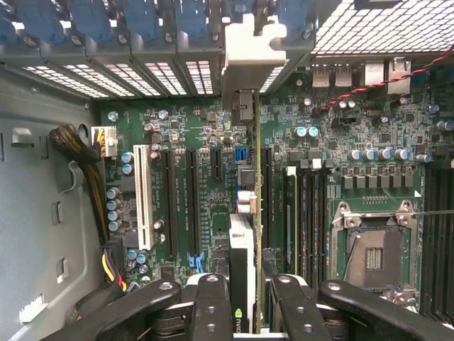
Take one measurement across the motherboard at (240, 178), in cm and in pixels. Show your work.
True size ≈ 27.7 cm
Opposite edges: (105, 168), (424, 193)
Size in the image = √((424 - 105)² + (193 - 168)²) = 320 px
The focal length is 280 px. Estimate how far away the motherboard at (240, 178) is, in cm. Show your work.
Depth = focal length · true size / size in the image = 280 · 27.7 / 320 = 24.2 cm
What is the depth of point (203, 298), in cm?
9.2
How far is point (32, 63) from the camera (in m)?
0.13
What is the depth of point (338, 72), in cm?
21.7
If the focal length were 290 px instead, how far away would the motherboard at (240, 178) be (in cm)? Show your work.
Depth = focal length · true size / size in the image = 290 · 27.7 / 320 = 25.1 cm
